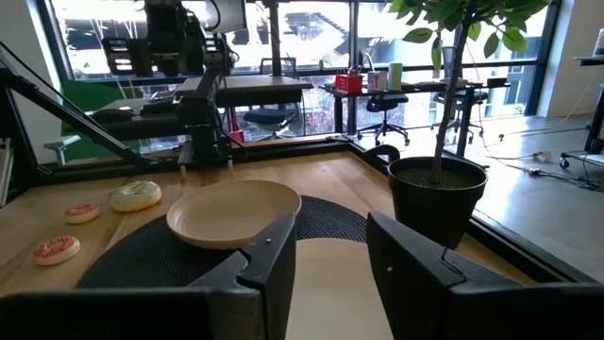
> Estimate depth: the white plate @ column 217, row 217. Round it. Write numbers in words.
forty-eight centimetres
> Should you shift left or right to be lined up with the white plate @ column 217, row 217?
left
